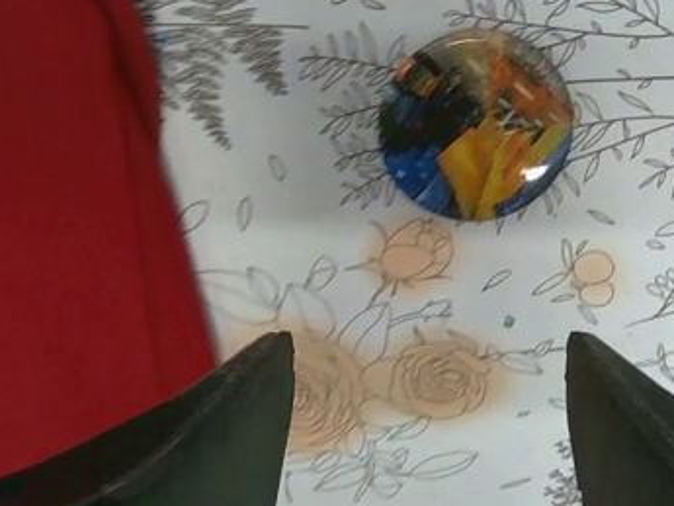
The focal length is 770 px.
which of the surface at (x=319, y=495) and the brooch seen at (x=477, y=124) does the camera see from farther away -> the surface at (x=319, y=495)
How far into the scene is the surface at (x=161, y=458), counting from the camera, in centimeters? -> approx. 9 cm
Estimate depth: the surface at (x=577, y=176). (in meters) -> approx. 0.18 m
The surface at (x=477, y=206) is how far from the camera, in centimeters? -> approx. 17 cm
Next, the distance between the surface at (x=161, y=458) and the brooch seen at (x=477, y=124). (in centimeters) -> approx. 11 cm
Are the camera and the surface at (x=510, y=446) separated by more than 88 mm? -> yes
